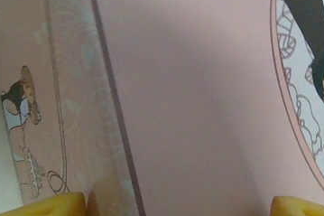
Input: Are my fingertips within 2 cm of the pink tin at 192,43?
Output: no
